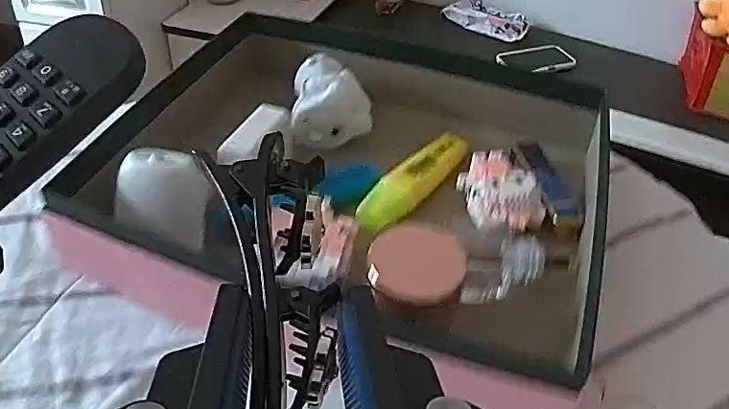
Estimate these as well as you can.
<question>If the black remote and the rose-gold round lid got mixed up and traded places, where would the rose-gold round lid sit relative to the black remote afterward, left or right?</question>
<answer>left</answer>
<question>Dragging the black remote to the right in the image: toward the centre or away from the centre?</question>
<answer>toward the centre</answer>
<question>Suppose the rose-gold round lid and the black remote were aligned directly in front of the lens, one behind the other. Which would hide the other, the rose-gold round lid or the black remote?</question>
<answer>the black remote</answer>
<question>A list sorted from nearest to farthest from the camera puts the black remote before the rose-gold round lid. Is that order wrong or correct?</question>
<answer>correct</answer>
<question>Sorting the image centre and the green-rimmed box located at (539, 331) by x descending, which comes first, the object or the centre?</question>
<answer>the object</answer>
